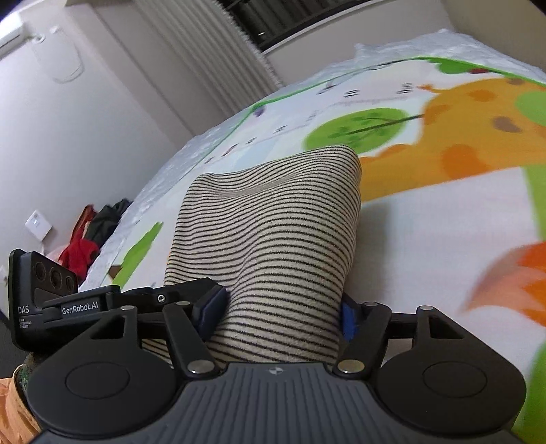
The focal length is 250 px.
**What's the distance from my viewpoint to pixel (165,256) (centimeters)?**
41.2

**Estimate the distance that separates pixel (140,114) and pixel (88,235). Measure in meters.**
1.085

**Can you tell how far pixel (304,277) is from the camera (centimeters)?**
11.3

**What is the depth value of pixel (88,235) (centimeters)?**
101.9

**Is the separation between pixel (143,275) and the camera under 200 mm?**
Nope.

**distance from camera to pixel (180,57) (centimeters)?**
182.6

